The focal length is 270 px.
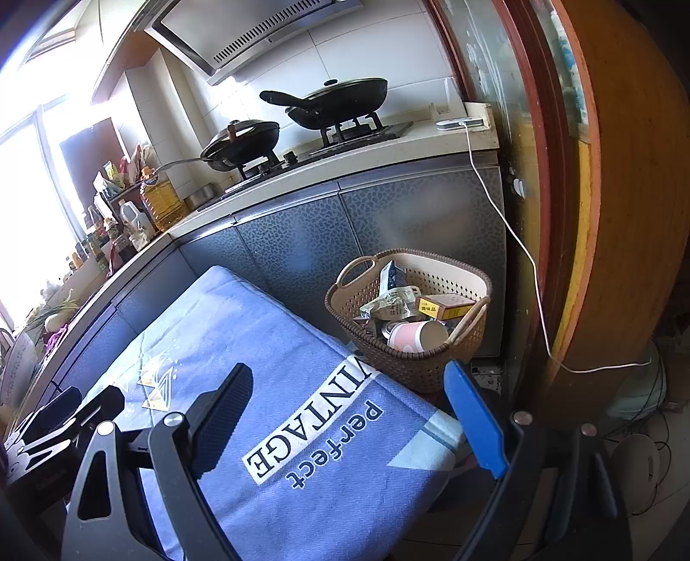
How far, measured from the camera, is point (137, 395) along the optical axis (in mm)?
307

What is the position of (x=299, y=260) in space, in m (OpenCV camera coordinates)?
(-0.140, -0.102, 0.763)

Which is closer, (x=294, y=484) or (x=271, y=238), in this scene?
(x=294, y=484)

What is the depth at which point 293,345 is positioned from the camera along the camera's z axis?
0.920 ft

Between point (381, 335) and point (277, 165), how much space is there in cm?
67.8

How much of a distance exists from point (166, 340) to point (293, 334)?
0.28 m

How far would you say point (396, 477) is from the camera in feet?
0.53

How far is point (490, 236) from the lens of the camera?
0.53 meters

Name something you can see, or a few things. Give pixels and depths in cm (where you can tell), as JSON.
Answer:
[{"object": "basket", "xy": [413, 367], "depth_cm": 36.2}, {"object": "crumpled wrapper", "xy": [387, 304], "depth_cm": 46.7}, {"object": "white cable", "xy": [518, 241]}, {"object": "yellow small box", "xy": [444, 304], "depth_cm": 39.2}]

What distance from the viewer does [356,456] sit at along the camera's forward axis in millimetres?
183

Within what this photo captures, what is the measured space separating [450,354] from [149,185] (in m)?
1.31

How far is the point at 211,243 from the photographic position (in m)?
0.84

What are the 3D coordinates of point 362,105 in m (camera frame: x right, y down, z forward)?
(0.041, -0.517, 0.593)

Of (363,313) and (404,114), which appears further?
(404,114)

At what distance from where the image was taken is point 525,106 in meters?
0.23

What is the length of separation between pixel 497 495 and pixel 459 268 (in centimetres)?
45.3

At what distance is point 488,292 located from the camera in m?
0.37

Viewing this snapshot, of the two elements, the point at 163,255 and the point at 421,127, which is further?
the point at 163,255
